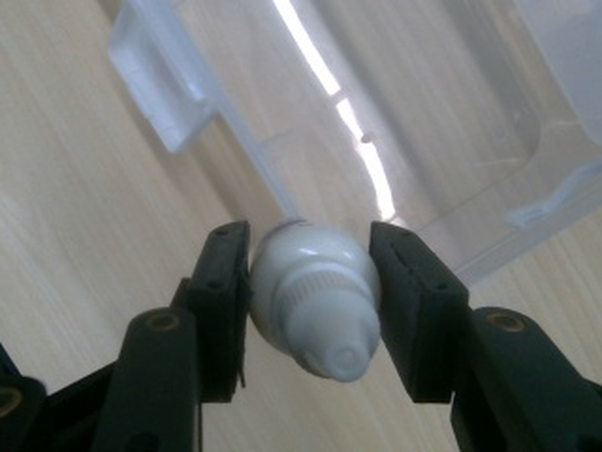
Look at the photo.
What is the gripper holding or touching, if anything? The gripper is holding a small white bottle between its two jaws.
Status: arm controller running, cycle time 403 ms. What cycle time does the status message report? The status message reports a cycle time of 403 ms.
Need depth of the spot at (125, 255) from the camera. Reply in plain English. Measured from the camera, the spot at (125, 255) is 10.6 inches away.
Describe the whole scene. A black gripper is seen from above a surface with a light wood grain. A small white bottle with a ridged cap is between its jaws. A clear plastic container sits at the top of the view, with light reflecting off it.
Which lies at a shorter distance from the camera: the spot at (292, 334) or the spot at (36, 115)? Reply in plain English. Of the spot at (292, 334) and the spot at (36, 115), the shallower in depth is the spot at (292, 334).
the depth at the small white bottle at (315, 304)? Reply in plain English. The photo places the small white bottle at (315, 304) at a depth of 3.0 inches.
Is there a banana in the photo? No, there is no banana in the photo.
